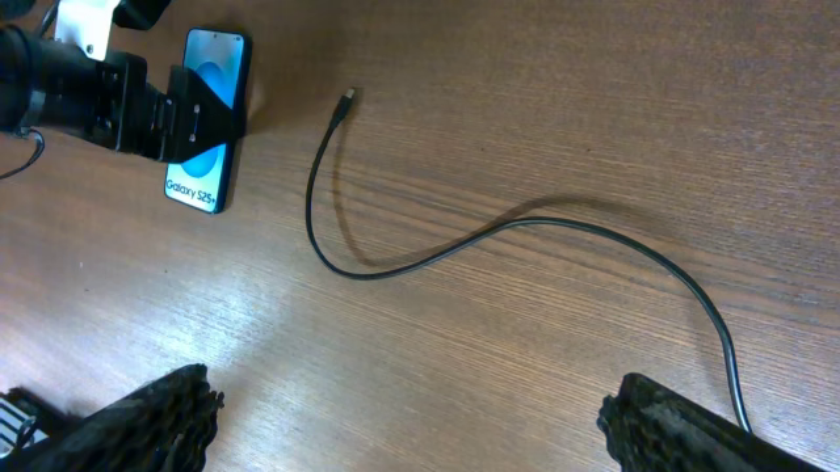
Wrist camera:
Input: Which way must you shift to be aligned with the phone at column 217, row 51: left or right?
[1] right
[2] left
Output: [2] left
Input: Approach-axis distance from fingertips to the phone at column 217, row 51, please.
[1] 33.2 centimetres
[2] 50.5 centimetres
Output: [1] 33.2 centimetres
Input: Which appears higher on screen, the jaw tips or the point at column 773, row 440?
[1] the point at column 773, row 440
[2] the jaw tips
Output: [2] the jaw tips
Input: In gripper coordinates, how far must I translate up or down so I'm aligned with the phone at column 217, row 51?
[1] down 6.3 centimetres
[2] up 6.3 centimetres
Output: [2] up 6.3 centimetres
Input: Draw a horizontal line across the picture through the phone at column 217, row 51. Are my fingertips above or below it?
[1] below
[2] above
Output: [1] below
